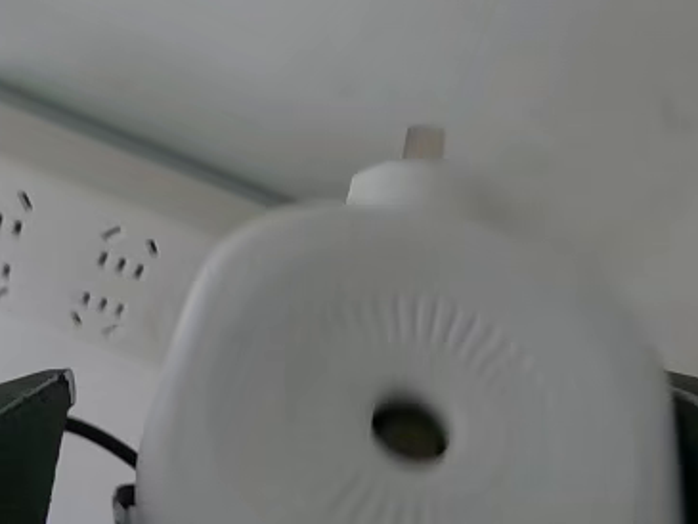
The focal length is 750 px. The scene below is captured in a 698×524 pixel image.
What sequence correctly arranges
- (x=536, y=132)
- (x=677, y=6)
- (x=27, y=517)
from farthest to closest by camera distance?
(x=536, y=132) → (x=677, y=6) → (x=27, y=517)

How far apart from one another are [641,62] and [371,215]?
0.459ft

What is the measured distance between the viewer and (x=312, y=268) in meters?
0.08

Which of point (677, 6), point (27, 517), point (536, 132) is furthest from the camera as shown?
point (536, 132)

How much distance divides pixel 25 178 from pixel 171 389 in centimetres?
17.6

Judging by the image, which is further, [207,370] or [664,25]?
[664,25]

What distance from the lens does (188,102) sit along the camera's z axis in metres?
0.23

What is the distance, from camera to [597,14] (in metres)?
0.19

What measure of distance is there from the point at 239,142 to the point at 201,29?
0.136 feet

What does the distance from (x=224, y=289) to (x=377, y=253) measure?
0.057 feet

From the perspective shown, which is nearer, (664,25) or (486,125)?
(664,25)

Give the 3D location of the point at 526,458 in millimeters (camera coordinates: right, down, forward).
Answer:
(18, 20, 78)

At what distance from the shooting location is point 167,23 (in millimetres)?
210

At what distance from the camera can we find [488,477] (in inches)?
3.06

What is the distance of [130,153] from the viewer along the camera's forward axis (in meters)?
0.23

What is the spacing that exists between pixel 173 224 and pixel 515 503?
186 millimetres

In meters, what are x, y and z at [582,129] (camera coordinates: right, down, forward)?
(0.064, -0.036, 0.218)

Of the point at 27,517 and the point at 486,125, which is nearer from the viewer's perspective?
the point at 27,517

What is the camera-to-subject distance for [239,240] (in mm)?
88

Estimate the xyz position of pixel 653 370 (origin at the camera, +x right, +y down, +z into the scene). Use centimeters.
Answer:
(3.3, 1.2, 8.5)

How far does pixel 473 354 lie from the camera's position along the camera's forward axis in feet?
0.27

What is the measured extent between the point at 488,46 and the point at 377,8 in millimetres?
30

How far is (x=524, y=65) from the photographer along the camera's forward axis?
204 millimetres
